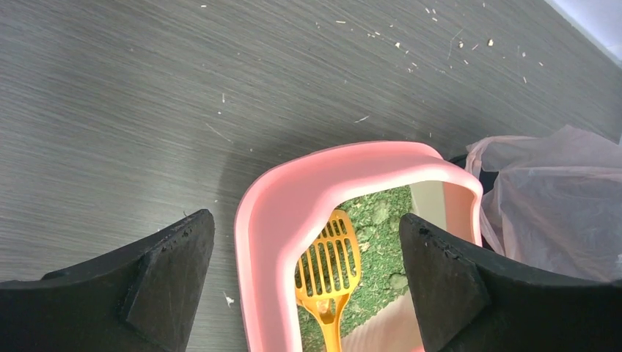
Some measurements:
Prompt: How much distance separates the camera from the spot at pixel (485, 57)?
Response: 519 millimetres.

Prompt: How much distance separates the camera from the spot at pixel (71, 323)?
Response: 61 millimetres.

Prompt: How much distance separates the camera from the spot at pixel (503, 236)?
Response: 356 millimetres.

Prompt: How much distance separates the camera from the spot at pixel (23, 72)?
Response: 288 millimetres.

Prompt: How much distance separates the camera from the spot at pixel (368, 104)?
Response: 440 millimetres.

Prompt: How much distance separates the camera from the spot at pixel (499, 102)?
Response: 546 millimetres.

